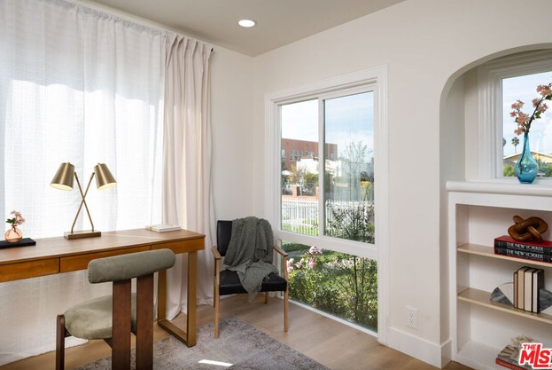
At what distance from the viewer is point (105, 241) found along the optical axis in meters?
2.37

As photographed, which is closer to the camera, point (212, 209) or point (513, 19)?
point (513, 19)

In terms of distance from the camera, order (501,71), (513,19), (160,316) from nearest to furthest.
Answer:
(513,19), (501,71), (160,316)

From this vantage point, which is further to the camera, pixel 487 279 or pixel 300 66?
pixel 300 66

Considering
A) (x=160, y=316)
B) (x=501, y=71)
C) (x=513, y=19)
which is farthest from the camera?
(x=160, y=316)

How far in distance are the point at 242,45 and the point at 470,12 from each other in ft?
6.89

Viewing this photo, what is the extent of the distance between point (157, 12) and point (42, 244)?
6.52ft

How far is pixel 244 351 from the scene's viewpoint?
2.51 meters

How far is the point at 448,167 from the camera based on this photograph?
96.2 inches

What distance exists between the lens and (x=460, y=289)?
8.17ft

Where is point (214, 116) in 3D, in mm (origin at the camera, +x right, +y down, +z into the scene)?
(-638, -713, 3527)

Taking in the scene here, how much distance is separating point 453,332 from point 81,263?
101 inches

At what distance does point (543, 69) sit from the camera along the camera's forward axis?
229 centimetres

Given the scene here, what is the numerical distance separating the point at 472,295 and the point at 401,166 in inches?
41.5

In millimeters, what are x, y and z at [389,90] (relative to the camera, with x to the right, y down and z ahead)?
(881, -736, 2612)

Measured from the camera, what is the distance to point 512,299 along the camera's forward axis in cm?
223

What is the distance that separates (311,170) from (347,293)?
1.22 m

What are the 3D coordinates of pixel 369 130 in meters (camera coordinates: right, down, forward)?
(0.80, -0.47, 2.90)

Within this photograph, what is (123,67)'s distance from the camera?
283 centimetres

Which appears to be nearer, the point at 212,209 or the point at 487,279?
the point at 487,279

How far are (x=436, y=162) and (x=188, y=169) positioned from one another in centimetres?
214

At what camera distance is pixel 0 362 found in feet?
7.57

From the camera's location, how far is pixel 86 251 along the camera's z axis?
2.10m
